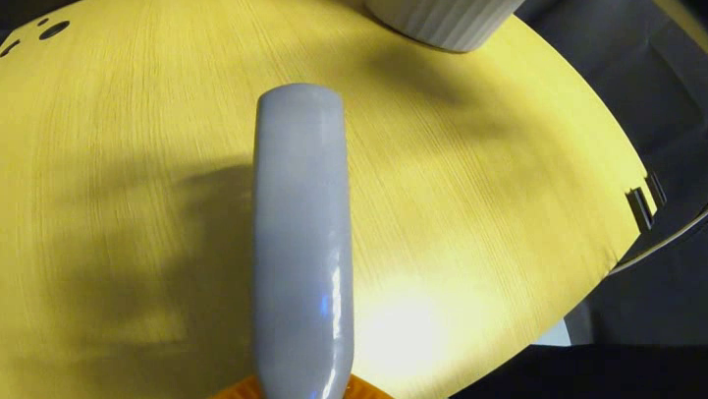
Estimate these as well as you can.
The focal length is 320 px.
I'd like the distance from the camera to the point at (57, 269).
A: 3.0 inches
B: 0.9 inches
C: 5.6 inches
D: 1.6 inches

C

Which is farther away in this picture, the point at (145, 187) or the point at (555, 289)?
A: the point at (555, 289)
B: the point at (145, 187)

A

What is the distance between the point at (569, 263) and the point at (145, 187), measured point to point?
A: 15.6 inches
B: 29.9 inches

A

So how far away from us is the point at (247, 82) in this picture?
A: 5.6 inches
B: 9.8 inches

B

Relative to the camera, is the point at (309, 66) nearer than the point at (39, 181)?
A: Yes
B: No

B

